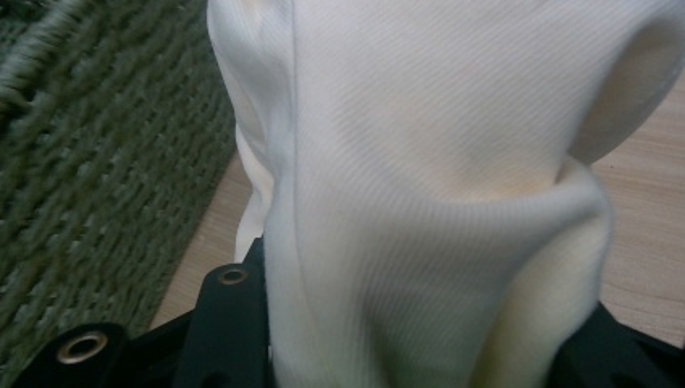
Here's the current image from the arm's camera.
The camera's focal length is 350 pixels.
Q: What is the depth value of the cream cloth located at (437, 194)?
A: 5.2cm.
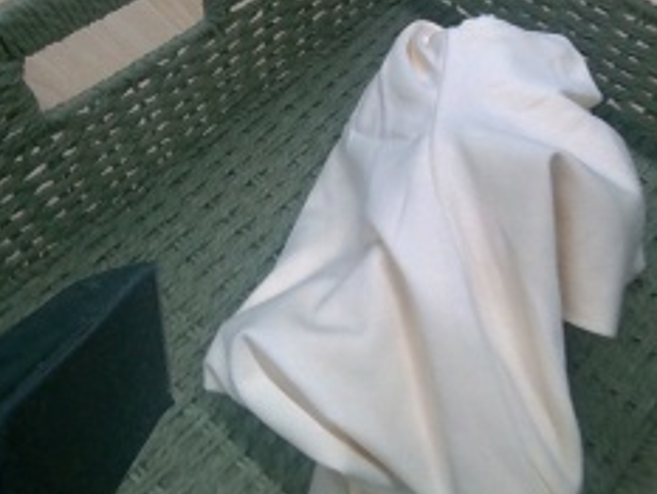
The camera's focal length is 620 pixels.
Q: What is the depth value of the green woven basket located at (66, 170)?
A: 26.9cm.
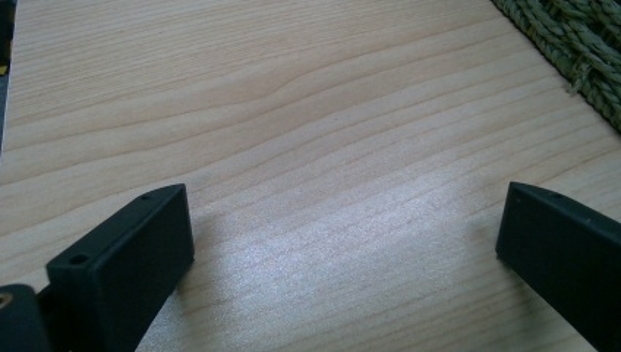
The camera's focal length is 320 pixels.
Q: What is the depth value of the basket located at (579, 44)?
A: 12.2cm.
